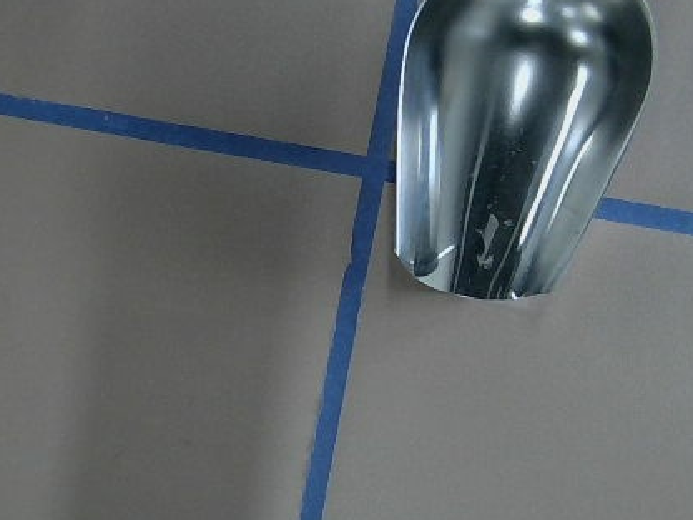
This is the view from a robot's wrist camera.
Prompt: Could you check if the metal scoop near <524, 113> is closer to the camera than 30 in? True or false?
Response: True.

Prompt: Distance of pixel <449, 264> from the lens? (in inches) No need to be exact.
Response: Approximately 13 in.

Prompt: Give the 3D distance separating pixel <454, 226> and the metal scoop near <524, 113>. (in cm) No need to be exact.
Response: Approximately 5 cm.

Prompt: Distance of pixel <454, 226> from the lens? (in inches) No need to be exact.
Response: Approximately 13 in.

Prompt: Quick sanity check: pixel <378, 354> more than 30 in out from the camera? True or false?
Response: False.

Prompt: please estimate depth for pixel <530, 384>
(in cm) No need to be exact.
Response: Approximately 35 cm.

